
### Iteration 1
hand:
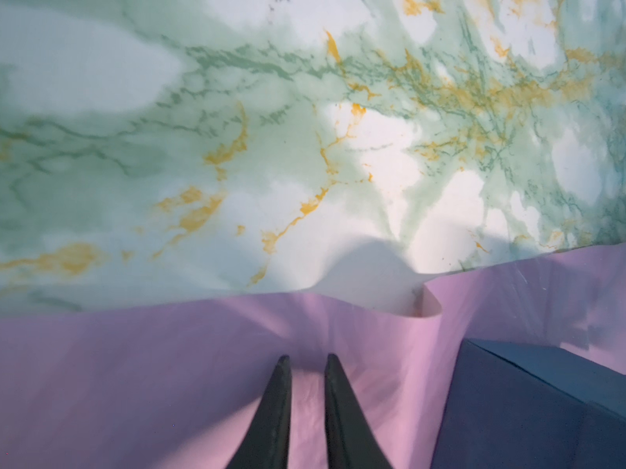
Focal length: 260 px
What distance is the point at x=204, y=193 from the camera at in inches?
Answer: The depth is 3.1 inches.
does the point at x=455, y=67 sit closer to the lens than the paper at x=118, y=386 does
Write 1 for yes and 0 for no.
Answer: 0
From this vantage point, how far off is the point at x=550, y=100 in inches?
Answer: 6.3 inches or so.
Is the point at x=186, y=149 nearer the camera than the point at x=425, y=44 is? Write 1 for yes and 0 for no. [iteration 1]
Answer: 1

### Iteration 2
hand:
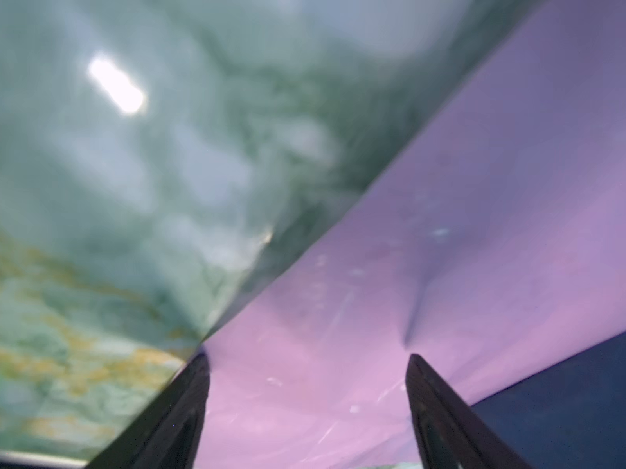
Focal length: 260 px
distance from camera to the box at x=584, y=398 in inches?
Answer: About 6.1 inches.
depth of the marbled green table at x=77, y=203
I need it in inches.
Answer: Maybe 2.1 inches.
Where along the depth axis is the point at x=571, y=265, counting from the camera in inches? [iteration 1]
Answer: It's about 7.8 inches away.
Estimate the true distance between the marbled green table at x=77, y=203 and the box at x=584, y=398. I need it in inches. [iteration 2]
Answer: Around 9.5 inches, point to point.
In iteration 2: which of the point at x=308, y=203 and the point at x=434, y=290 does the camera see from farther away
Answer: The point at x=434, y=290 lies farther out.
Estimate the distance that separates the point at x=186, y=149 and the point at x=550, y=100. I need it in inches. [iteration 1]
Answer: I get 8.2 inches.
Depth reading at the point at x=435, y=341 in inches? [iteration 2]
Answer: Roughly 4.9 inches.
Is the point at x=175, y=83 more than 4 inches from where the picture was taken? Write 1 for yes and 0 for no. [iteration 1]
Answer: 0
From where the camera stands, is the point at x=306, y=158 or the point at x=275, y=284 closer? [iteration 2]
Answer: The point at x=306, y=158, I think.
